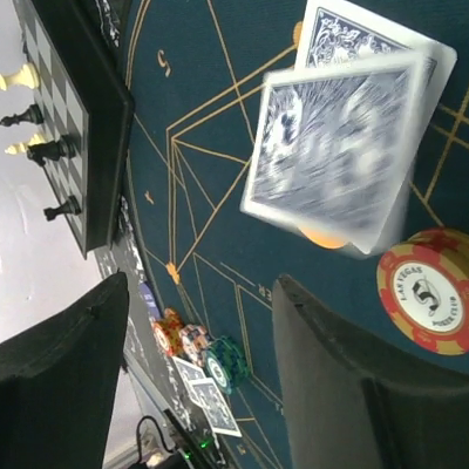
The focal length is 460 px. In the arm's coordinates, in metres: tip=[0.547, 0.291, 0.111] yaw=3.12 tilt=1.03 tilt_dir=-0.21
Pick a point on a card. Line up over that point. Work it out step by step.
Card: pixel (217, 410)
Going straight down, the gripper lands at: (360, 209)
Error right in the image ≈ -0.110 m
Error up in the image ≈ -0.355 m
Image right, in the arm's axes = (cos(yaw), sin(yaw)) = (cos(3.12), sin(3.12)) = (-1.000, 0.022)
Image up, in the arm's axes = (-sin(yaw), cos(yaw)) = (-0.022, -1.000)
Move = error right × image right + error up × image up = -0.110 × (-1.000, 0.022) + (-0.355) × (-0.022, -1.000) = (0.118, 0.353) m
Target = tip + move = (0.547, 0.291) + (0.118, 0.353) = (0.665, 0.644) m
Distance to move = √(0.118² + 0.353²) = 0.372 m
Lined up before the move (within 0.02 m)? 0.372 ≥ 0.02, so no
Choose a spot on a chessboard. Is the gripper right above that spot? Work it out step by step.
Chessboard: pixel (83, 101)
Going straight down, the gripper lands at: (360, 209)
Error right in the image ≈ -0.246 m
Error up in the image ≈ -0.048 m (as if seen from straight overhead; perspective puts the point's pixel above the landing spot)
Image right, in the arm's axes = (cos(yaw), sin(yaw)) = (cos(3.12), sin(3.12)) = (-1.000, 0.022)
Image up, in the arm's axes = (-sin(yaw), cos(yaw)) = (-0.022, -1.000)
Move = error right × image right + error up × image up = -0.246 × (-1.000, 0.022) + (-0.048) × (-0.022, -1.000) = (0.247, 0.043) m
Target = tip + move = (0.547, 0.291) + (0.247, 0.043) = (0.794, 0.334) m
Distance to move = √(0.247² + 0.043²) = 0.251 m
Lined up (within 0.02 m)? 0.251 ≥ 0.02, so no
